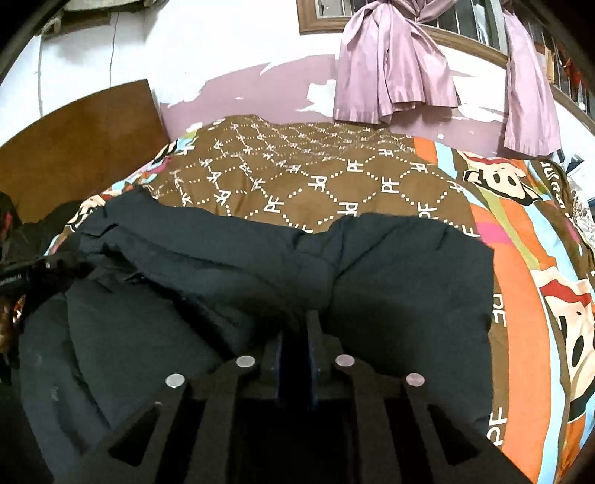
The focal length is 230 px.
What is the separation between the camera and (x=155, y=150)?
93.0 cm

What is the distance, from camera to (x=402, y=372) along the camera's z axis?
9.2cm

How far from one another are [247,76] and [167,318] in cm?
100.9

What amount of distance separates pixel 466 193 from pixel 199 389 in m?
0.348

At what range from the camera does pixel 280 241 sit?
0.169 m

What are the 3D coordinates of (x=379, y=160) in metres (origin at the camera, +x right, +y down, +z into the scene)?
(0.136, -0.155, 0.323)

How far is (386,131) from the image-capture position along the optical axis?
59.6cm

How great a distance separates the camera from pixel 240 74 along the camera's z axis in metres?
0.725

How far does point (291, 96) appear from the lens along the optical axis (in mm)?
762

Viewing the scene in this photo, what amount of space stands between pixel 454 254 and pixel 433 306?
4.9 centimetres

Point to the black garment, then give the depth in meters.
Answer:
[390,283], 0.133 meters

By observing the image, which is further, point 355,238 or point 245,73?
point 245,73

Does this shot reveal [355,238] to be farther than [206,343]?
Yes

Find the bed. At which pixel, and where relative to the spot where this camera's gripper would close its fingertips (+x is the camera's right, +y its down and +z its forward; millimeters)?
[372, 186], offset (105, -133, 158)

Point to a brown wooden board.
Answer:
(74, 142)

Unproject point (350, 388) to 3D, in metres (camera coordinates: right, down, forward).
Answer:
(0.019, 0.044, 0.066)

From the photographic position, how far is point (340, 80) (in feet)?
2.104

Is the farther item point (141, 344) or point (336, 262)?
point (336, 262)

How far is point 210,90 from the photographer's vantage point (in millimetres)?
799

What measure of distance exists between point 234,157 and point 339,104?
0.553 m
